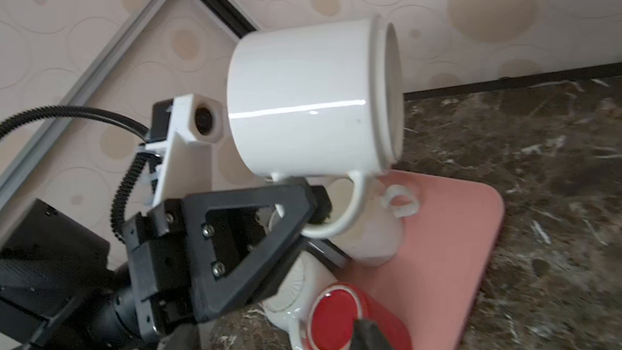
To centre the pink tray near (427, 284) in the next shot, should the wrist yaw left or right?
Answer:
right
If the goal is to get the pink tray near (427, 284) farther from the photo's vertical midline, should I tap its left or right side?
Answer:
left
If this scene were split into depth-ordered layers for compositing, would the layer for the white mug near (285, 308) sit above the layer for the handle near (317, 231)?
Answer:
no
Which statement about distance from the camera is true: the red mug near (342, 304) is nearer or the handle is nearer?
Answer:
the handle is nearer
